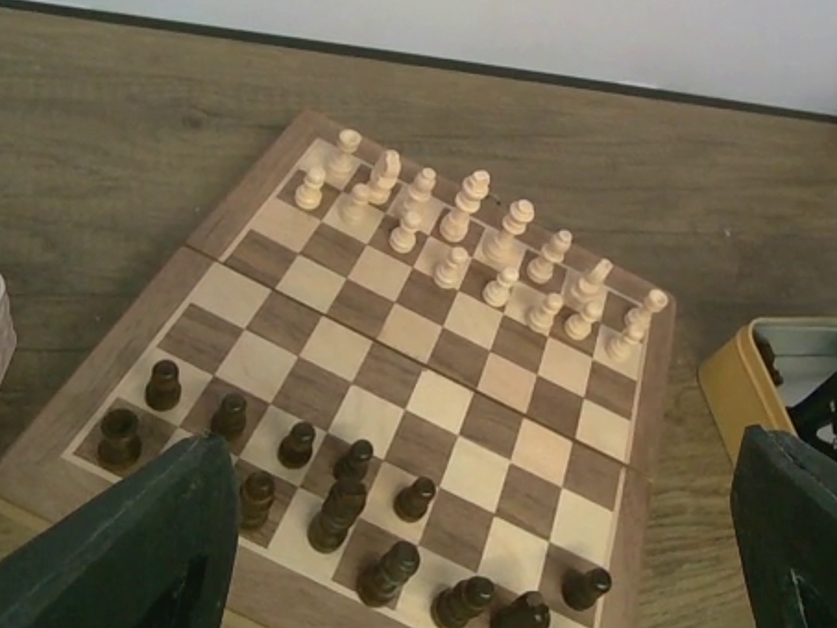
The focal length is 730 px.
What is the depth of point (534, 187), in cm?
56.4
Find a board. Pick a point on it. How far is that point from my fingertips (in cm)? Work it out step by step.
Where the fingertips would meet: pixel (486, 476), depth ≈ 9.5 cm
Board: pixel (287, 307), depth ≈ 38.7 cm
Ahead = object depth − fingertip depth = 38.7 − 9.5 = 29.2 cm
Right of the fingertips ≈ -10.5 cm
Down from the fingertips ≈ 1.6 cm
Total distance = √(ahead² + right² + down²) = √(29.2² + (-10.5)² + 1.6²) = 31.1 cm
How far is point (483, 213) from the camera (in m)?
0.487
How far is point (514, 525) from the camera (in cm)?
35.6
